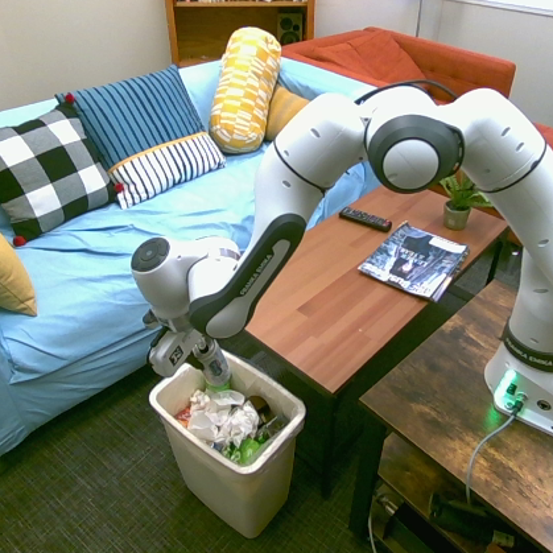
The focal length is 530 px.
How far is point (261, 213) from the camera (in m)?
0.760
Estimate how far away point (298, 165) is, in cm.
74.6
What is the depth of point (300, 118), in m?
0.734
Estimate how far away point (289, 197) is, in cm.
74.6
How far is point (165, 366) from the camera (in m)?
0.936
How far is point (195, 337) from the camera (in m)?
0.998
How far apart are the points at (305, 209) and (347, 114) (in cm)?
14.8
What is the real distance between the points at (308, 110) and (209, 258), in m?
0.292
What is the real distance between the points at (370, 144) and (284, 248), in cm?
19.4
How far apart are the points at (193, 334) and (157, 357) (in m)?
0.086
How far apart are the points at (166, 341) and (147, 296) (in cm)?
11.6
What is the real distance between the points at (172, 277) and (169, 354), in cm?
17.6
